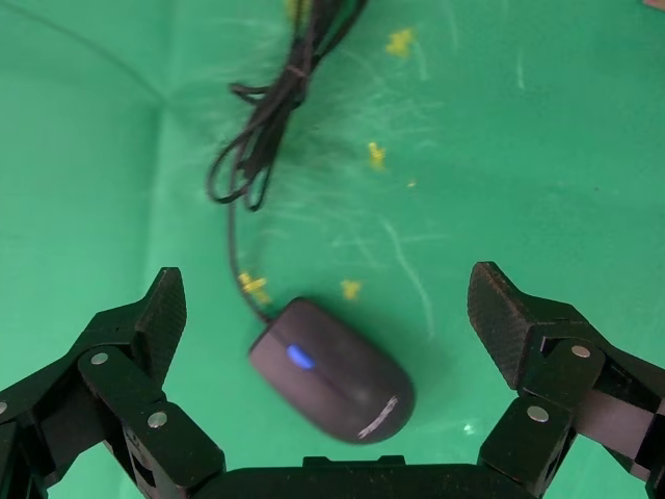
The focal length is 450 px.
Prompt: Edge to edge, how wide is the mouse (cm)?
Response: About 5.7cm.

Prompt: How far off is the mouse from whoever took this picture (cm)?
Response: 25.5cm or so.

